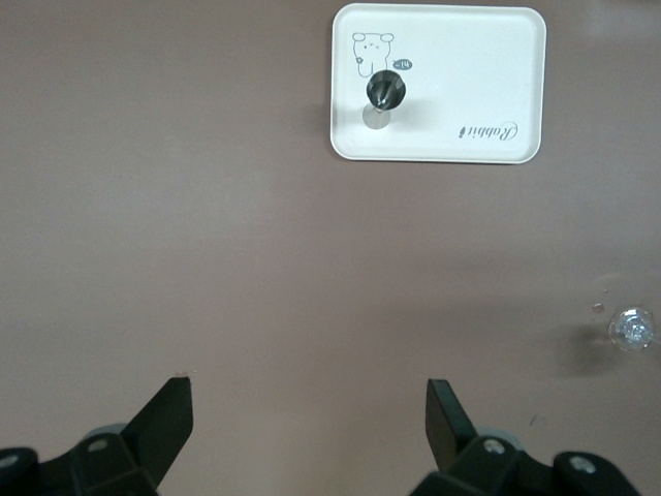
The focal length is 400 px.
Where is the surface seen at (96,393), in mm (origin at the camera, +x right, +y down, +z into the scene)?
(-369, 219, 618)

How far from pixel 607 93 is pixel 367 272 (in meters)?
0.444

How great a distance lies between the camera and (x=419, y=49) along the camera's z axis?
0.578m

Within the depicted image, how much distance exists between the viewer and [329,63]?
58.2 cm

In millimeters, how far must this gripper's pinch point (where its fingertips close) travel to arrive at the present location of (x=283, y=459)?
538

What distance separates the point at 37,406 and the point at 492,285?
2.389 feet

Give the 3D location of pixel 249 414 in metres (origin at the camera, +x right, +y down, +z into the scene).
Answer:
(-0.132, 0.253, 0.622)

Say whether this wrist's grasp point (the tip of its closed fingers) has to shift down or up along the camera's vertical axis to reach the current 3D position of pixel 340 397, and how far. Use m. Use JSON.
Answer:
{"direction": "down", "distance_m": 0.163}

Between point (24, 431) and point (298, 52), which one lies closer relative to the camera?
point (298, 52)

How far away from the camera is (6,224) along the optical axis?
596mm

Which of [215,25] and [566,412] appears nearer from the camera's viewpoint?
[215,25]

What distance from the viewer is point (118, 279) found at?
60.4 centimetres

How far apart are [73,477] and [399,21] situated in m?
0.636

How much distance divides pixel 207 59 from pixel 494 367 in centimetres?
63.4

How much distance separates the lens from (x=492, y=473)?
0.310 feet

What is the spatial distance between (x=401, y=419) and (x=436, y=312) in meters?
0.177

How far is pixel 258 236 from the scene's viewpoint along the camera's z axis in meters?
0.601

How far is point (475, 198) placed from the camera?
59.9 centimetres

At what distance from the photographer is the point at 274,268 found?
0.605 m

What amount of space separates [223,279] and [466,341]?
1.258 feet

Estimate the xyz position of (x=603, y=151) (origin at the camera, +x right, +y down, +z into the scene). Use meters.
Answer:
(0.405, -0.152, 0.595)

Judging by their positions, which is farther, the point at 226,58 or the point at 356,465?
the point at 356,465

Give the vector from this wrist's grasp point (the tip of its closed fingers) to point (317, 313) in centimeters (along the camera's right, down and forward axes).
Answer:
(-1.4, 3.1, 44.6)

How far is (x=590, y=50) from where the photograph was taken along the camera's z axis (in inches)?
22.94

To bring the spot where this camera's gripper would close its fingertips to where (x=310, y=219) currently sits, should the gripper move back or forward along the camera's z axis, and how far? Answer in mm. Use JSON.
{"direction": "forward", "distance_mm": 435}
